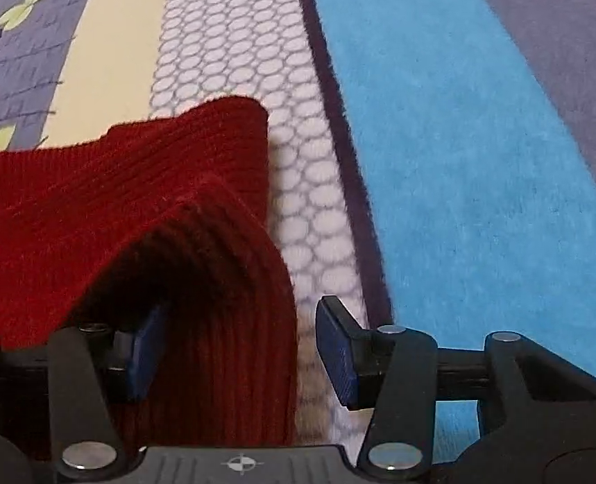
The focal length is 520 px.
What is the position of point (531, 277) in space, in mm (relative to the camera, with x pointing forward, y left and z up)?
(188, -91, -15)

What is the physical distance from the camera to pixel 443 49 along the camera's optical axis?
259 millimetres

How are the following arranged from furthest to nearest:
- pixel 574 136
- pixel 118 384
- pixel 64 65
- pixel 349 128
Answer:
pixel 64 65 > pixel 349 128 > pixel 574 136 > pixel 118 384

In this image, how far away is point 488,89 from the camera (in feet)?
0.778

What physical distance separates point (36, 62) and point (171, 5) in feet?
0.441

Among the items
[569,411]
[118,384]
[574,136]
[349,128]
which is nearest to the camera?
[569,411]

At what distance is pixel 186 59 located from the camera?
318mm

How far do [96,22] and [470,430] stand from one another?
1.347 ft

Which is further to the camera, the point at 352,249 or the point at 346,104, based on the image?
the point at 346,104

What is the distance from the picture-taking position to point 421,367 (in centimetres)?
8.6

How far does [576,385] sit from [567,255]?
127 millimetres

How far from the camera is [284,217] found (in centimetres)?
23.2

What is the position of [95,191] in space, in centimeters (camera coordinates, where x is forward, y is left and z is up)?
(21.6, 8.9, 2.1)

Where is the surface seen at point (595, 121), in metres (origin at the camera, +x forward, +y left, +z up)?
(0.211, -0.141, 0.051)

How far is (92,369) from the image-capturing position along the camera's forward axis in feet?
0.257

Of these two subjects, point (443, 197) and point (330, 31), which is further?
point (330, 31)

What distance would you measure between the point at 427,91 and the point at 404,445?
0.704 ft

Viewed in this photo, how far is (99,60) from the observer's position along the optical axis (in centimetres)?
35.3

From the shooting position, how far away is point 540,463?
57mm

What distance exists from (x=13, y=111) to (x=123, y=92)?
0.116 m

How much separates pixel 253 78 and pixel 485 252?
165 mm

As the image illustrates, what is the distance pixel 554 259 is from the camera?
18.8 cm

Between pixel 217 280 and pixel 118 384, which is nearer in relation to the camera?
pixel 118 384
